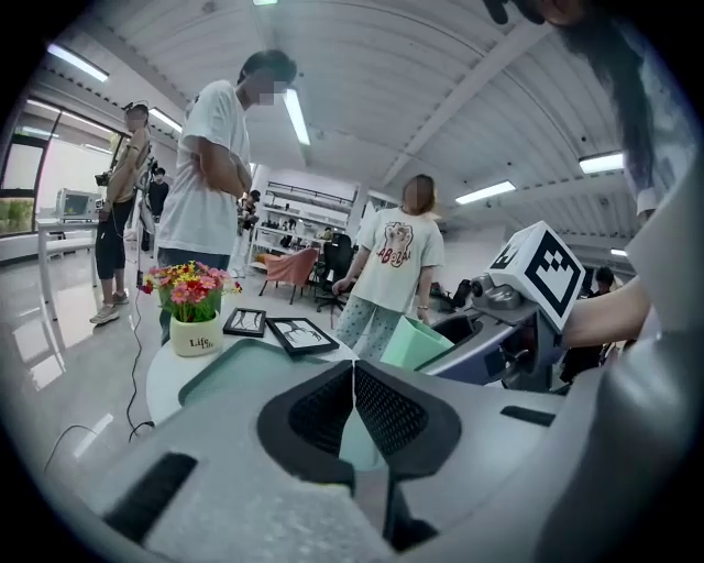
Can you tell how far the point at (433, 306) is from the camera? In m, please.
around 4.607 meters
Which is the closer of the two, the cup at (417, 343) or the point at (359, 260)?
the cup at (417, 343)
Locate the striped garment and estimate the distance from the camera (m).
not in the image
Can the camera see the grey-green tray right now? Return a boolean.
true
